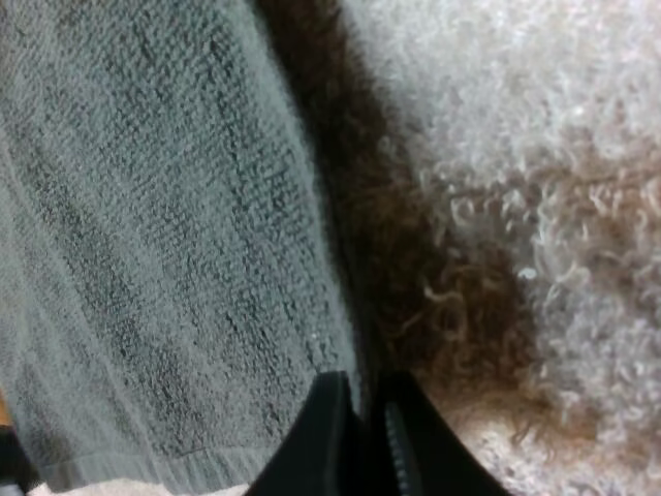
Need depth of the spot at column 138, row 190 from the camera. 158 millimeters
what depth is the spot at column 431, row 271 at 115 millimeters
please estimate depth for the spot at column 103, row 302 197 millimeters
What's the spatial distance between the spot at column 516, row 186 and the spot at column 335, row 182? 35 millimeters
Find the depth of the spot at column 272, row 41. 113 millimeters
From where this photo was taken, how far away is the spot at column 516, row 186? 98 millimeters
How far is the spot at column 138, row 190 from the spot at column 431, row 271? 81 millimeters
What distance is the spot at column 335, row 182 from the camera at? 118 millimeters
